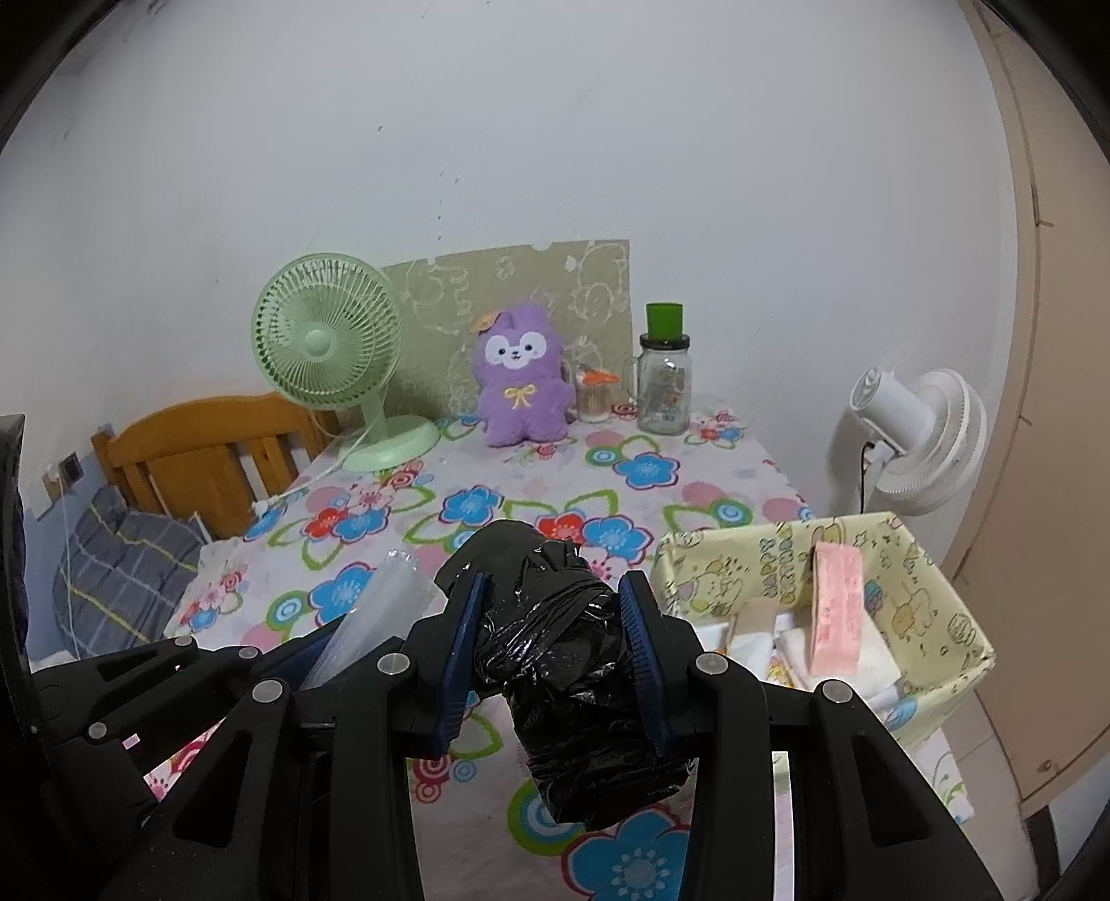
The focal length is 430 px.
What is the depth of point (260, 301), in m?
0.423
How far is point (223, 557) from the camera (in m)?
0.597
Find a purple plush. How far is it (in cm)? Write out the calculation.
Position in the image: (526, 398)
Opposite edges: (475, 378), (560, 369)
Size in pixels = √((560 − 475)² + (378 − 369)²) = 85 px
True size ≈ 12.8 cm
Depth = focal length × true size ÷ size in pixels = 430 × 12.8 ÷ 85 = 64.8 cm
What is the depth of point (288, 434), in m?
0.759
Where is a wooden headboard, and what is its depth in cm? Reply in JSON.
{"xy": [186, 452], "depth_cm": 74.1}
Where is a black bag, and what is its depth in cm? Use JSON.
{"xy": [549, 646], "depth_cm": 9.9}
